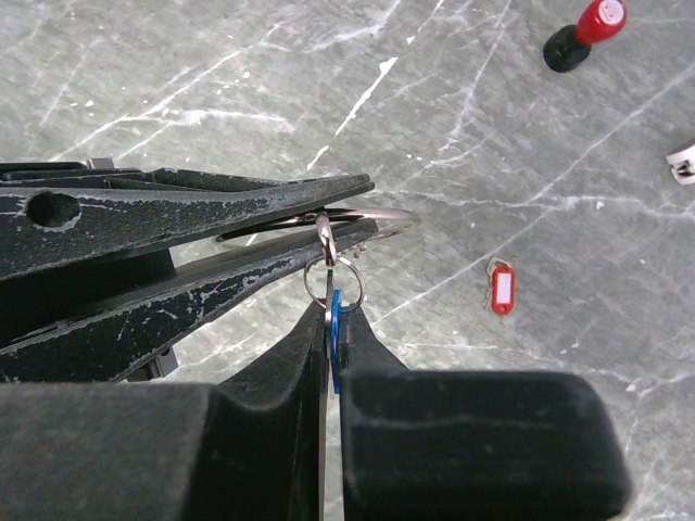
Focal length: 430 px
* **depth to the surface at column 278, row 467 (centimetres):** 5.6
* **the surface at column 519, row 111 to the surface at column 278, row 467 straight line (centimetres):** 45.5
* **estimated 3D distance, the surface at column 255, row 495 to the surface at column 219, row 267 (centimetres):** 7.6
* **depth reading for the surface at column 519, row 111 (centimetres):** 43.5
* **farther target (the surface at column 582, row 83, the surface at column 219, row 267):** surface at column 582, row 83
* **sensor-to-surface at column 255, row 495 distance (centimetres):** 4.6
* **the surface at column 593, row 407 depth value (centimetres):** 3.4
